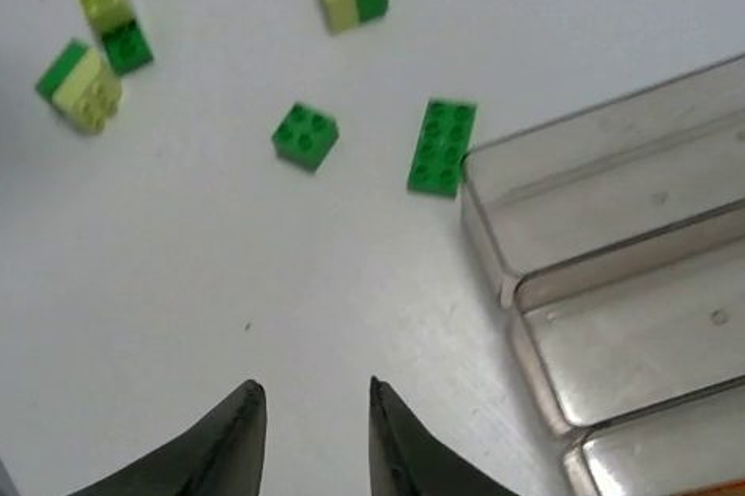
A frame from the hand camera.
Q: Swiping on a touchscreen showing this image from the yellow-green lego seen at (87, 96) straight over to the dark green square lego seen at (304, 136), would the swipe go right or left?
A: right
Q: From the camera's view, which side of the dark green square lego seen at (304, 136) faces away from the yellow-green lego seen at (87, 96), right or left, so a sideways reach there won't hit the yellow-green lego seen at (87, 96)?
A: right
